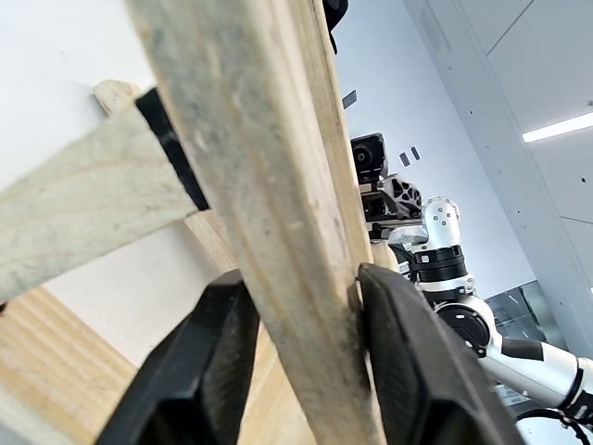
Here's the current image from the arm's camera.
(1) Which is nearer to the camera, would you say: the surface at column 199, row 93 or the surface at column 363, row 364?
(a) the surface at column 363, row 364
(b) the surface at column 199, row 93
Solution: b
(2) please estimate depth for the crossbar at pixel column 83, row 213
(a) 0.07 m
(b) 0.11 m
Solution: a
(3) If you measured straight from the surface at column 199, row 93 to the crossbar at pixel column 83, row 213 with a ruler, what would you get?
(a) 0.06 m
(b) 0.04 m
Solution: b
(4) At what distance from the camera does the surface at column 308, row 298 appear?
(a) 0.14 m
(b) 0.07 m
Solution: b
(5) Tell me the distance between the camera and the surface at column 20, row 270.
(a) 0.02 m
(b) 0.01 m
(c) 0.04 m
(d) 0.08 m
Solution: d
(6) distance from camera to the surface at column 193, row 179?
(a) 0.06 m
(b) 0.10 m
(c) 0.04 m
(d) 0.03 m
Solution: a
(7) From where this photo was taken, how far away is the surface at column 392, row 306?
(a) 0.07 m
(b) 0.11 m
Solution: a
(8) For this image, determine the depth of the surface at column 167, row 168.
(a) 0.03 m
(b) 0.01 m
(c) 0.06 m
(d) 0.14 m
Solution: c
